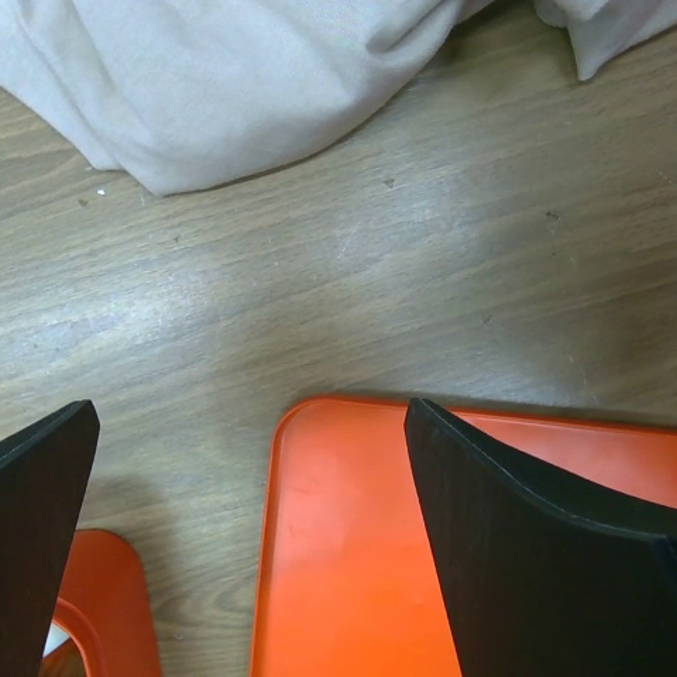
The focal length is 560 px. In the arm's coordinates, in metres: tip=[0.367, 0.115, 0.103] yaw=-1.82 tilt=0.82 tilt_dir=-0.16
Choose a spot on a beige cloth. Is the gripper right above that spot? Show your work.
Beige cloth: pixel (189, 95)
Spot straight below the gripper: (275, 377)
Offset right in the image: about -0.027 m
Offset up in the image: about 0.105 m
Image right, in the arm's axes = (cos(yaw), sin(yaw)) = (cos(-1.82), sin(-1.82)) = (-0.247, -0.969)
Image up, in the arm's axes = (-sin(yaw), cos(yaw)) = (0.969, -0.247)
Move = offset right * image right + offset up * image up = -0.027 * (-0.247, -0.969) + 0.105 * (0.969, -0.247) = (0.108, 0.000) m
New position = tip + move = (0.367, 0.115) + (0.108, 0.000) = (0.475, 0.115) m
Length of the move = sqrt(0.108^2 + 0.000^2) = 0.108 m
Lined up (within 0.02 m)? 0.108 >= 0.02, so no
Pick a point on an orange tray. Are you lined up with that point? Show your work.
Orange tray: pixel (349, 595)
Spot straight below the gripper: (275, 377)
Offset right in the image: about 0.031 m
Offset up in the image: about -0.097 m
Image right, in the arm's axes = (cos(yaw), sin(yaw)) = (cos(-1.82), sin(-1.82)) = (-0.247, -0.969)
Image up, in the arm's axes = (-sin(yaw), cos(yaw)) = (0.969, -0.247)
Move = offset right * image right + offset up * image up = 0.031 * (-0.247, -0.969) + (-0.097) * (0.969, -0.247) = (-0.102, -0.006) m
New position = tip + move = (0.367, 0.115) + (-0.102, -0.006) = (0.265, 0.109) m
Length of the move = sqrt((-0.102)^2 + (-0.006)^2) = 0.102 m
Lined up (within 0.02 m)? 0.102 >= 0.02, so no
